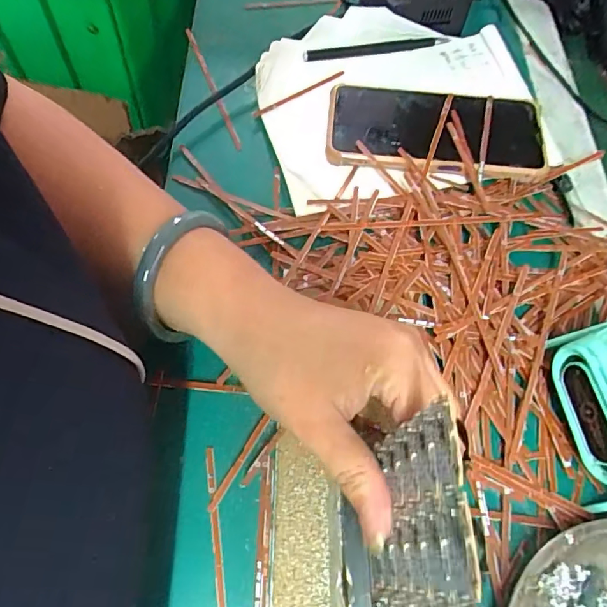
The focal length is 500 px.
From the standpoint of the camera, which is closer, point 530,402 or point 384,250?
point 530,402

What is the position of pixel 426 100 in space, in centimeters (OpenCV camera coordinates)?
(9.6, -15.8, 39.2)

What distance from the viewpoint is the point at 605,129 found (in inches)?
17.02

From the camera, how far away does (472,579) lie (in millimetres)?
140

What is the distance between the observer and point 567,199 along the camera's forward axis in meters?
0.374

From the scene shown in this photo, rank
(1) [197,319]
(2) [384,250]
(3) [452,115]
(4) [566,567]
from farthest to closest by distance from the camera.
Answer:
(3) [452,115] > (2) [384,250] > (4) [566,567] > (1) [197,319]

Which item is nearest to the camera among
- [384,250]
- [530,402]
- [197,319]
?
[197,319]

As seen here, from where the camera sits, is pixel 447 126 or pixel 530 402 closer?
pixel 530 402

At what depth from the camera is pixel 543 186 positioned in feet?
1.218

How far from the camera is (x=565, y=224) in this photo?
36.0 cm

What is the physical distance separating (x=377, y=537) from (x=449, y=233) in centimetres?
20.1

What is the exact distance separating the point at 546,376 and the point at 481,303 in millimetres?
58

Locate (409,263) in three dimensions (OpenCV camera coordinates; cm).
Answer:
(6.9, -2.6, 32.5)

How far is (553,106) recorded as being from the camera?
16.55 inches

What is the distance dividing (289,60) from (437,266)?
220mm

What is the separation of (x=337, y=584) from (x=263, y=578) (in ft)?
0.124

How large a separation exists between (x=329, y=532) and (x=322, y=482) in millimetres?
24

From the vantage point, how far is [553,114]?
414 mm

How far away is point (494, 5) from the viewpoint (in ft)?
1.570

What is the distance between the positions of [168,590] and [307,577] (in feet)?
0.230

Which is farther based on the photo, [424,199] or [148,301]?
[424,199]

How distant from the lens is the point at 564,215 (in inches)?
14.37

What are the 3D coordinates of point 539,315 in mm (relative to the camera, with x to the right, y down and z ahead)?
(154, 8, 329)
